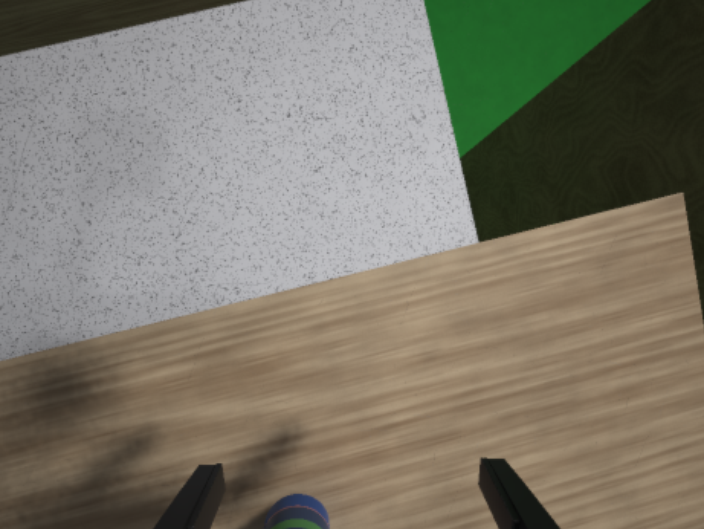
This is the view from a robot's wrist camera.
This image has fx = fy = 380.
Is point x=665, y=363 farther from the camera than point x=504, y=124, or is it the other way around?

Point x=504, y=124

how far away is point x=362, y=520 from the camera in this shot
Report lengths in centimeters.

Approximately 26.9 cm

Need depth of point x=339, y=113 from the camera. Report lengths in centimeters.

Approximately 28.5 cm

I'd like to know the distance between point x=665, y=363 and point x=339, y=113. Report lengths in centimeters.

Approximately 31.4 cm

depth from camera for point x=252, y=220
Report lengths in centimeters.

Approximately 27.5 cm

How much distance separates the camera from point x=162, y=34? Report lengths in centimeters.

Approximately 27.6 cm

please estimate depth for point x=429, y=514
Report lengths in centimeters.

Approximately 27.5 cm

